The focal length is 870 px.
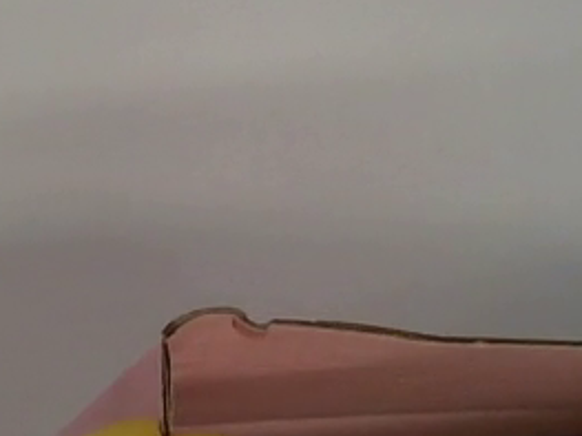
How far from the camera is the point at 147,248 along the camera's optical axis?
265 millimetres

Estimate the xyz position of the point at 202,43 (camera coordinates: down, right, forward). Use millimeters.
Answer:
(-63, -32, 311)

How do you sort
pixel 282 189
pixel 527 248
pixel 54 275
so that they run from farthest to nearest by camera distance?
pixel 527 248
pixel 282 189
pixel 54 275

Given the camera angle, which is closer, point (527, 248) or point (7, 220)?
point (7, 220)

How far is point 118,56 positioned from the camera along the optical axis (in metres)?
0.292

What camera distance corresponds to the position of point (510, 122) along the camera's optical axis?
358 millimetres

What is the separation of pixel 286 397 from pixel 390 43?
0.251 m

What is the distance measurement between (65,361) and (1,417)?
0.076 ft

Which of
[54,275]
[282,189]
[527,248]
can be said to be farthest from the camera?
[527,248]

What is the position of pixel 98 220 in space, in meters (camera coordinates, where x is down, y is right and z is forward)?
(0.001, -0.059, 0.262)

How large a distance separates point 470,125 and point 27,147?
174 mm

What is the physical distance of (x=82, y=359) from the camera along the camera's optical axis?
0.793 feet

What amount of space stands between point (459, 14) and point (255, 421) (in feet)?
0.930

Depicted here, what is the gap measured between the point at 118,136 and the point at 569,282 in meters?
0.172

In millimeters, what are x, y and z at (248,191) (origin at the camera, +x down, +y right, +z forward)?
(-9, -15, 290)

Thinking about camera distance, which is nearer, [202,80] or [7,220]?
[7,220]

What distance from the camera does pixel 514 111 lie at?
14.25 inches

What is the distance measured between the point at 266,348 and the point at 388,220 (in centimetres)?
20.9

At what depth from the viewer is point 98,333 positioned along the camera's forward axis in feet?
0.811

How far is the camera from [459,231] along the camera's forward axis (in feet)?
1.055

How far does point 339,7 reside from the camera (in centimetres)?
34.8

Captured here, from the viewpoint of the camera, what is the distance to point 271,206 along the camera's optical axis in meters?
0.292

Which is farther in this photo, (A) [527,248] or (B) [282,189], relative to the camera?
(A) [527,248]
